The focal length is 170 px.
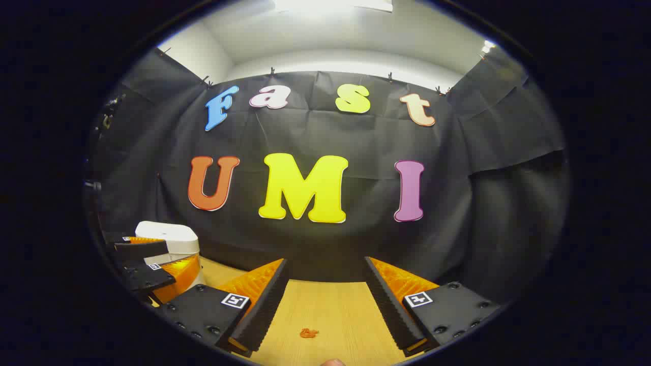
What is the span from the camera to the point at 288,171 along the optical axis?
674mm

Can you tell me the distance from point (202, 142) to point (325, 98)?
660 millimetres

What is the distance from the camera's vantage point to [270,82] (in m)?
0.717

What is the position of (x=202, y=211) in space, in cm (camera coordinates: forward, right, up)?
(57.1, -56.6, -12.3)

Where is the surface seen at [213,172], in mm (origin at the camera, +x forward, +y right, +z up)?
(605, -516, 79)

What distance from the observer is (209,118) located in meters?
0.588

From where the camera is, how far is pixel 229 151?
2.119 feet

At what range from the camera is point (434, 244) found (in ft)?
2.229

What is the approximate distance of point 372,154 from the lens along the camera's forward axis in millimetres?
699

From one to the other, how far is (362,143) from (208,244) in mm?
907

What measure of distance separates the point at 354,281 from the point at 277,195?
584 millimetres

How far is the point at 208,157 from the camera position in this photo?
0.592 metres

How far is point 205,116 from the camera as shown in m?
0.575

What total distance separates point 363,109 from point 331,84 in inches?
10.00

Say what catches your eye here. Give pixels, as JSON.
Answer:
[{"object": "bin", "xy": [168, 238]}, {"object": "table", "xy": [346, 310]}]

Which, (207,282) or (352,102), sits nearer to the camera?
(207,282)
